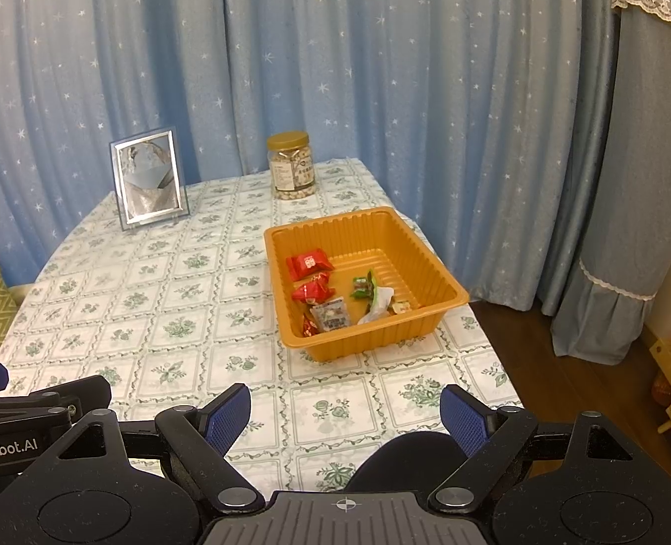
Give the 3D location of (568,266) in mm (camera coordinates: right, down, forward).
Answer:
(943, -43, 1305)

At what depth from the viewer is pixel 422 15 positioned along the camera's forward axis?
88.6 centimetres

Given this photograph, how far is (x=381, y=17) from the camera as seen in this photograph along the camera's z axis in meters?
0.898

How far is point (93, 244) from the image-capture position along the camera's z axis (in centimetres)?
76.0

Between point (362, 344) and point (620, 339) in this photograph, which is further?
point (620, 339)

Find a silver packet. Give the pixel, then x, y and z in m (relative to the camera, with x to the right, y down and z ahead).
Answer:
(329, 316), at (-0.007, 0.055, 0.469)

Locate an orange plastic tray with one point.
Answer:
(425,260)

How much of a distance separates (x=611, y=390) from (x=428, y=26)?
148.0 centimetres

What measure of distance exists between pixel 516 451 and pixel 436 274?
16.12 inches

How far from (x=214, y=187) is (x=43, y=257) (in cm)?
79.0

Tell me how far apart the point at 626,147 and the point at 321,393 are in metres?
1.162

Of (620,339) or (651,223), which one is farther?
(620,339)

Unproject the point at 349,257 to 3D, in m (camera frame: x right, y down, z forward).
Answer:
(0.023, -0.025, 0.615)

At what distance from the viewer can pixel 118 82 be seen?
0.837m

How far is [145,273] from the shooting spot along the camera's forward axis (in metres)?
0.634

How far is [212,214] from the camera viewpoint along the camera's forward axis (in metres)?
0.810

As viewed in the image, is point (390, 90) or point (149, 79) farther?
point (390, 90)

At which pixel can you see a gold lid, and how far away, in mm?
[289, 141], 772 mm

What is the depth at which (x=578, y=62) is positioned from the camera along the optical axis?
2.983 ft

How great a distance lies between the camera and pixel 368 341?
42.5cm
